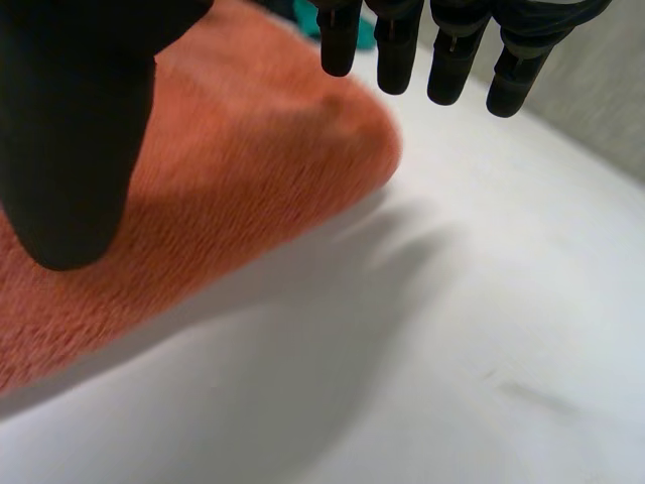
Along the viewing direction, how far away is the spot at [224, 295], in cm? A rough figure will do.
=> About 16 cm.
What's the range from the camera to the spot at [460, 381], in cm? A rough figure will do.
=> About 16 cm.
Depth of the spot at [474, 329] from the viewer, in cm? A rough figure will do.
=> About 19 cm.
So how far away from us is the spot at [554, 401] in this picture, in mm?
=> About 172 mm.
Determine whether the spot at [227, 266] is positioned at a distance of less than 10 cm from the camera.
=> No.
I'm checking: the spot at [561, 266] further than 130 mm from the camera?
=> Yes.
